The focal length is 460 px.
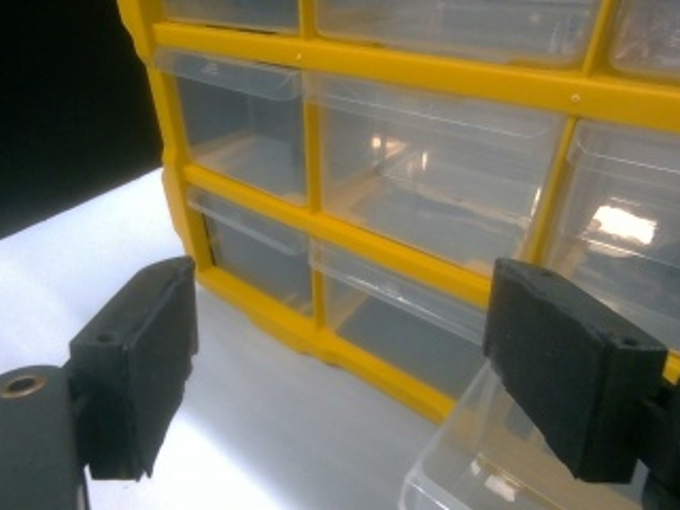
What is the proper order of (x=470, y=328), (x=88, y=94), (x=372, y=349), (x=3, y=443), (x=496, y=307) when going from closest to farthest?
(x=3, y=443)
(x=496, y=307)
(x=470, y=328)
(x=372, y=349)
(x=88, y=94)

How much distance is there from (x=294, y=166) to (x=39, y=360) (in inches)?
9.84

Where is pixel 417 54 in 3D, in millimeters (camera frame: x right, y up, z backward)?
(31, 82, -192)

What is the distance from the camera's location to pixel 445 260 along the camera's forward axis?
236 millimetres

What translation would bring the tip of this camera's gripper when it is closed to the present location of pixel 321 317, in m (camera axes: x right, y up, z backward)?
(-0.012, -0.037, -0.208)

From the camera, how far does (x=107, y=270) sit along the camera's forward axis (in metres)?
0.417

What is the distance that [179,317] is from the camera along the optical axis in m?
0.084

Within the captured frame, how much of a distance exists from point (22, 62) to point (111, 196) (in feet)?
0.535

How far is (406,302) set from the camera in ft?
0.805

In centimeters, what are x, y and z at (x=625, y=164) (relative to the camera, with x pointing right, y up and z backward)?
(9.2, 2.9, -15.7)

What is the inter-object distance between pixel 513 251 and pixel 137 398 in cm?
18.1

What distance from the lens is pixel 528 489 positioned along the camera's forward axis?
0.847ft

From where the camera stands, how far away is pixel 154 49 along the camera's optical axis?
0.919 ft

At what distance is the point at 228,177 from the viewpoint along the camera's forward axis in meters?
0.311

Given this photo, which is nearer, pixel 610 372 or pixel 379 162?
pixel 610 372

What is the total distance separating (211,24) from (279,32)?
5.4cm

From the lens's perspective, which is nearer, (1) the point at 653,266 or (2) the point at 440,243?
(1) the point at 653,266

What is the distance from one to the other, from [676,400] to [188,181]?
1.042ft

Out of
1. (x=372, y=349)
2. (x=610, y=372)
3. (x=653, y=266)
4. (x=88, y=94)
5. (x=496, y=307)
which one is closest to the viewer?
(x=610, y=372)

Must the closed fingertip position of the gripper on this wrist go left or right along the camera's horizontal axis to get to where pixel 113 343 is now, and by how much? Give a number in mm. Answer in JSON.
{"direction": "left", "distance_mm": 32}

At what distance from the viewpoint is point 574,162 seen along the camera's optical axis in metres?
0.168

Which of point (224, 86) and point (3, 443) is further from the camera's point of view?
point (224, 86)

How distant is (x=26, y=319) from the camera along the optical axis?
1.200 ft

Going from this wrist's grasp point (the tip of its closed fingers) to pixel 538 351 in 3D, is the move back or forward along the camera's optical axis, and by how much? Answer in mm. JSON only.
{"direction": "back", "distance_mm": 24}

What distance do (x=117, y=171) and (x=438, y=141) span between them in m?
0.473

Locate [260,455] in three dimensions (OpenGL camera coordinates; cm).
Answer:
(-4.9, -12.2, -27.7)

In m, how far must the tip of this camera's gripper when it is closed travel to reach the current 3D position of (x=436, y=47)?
0.124
